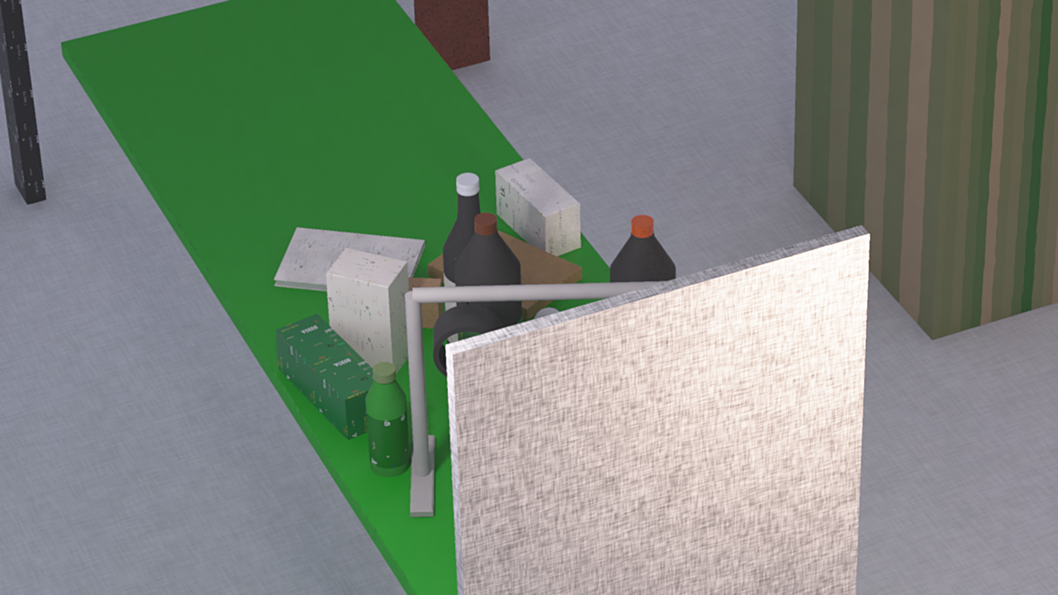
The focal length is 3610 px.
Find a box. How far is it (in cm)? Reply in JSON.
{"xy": [326, 372], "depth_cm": 489.0}
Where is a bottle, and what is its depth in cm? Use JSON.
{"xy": [387, 423], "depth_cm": 476.3}
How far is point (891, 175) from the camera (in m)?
6.508
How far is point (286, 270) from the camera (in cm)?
518.1
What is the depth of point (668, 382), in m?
4.335
